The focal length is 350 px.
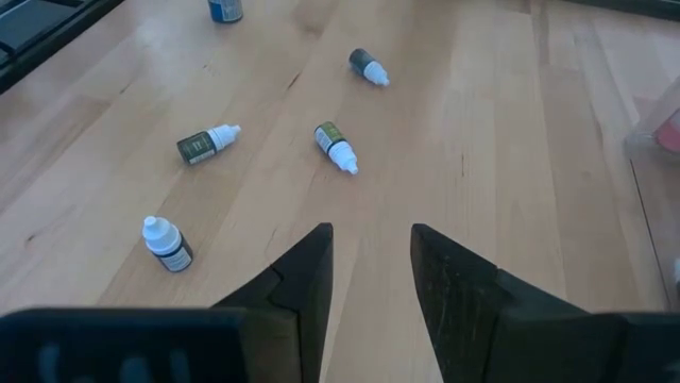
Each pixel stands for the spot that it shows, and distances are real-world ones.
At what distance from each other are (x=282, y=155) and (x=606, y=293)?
244mm

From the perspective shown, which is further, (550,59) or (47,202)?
(550,59)

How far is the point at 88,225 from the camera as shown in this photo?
0.741 ft

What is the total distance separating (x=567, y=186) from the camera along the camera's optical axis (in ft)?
0.892

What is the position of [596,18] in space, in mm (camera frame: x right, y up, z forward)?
(330, 220, 432)

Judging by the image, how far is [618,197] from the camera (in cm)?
27.0

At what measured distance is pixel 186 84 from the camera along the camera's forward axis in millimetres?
311

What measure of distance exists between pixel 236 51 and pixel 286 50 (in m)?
0.050

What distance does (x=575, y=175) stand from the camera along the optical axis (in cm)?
28.0

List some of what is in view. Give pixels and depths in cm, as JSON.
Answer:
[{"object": "table", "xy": [209, 144], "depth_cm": 25.5}]

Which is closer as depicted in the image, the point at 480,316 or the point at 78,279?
the point at 480,316

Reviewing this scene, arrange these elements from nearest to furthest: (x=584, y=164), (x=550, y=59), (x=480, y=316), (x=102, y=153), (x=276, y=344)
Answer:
(x=276, y=344) < (x=480, y=316) < (x=102, y=153) < (x=584, y=164) < (x=550, y=59)

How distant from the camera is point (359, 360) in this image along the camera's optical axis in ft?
0.625

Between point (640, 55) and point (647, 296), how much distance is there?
314mm

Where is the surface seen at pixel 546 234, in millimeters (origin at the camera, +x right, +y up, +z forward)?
(150, -31, 246)

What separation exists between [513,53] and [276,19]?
266 millimetres

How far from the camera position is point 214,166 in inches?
10.25

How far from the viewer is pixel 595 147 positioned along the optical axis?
0.300 m
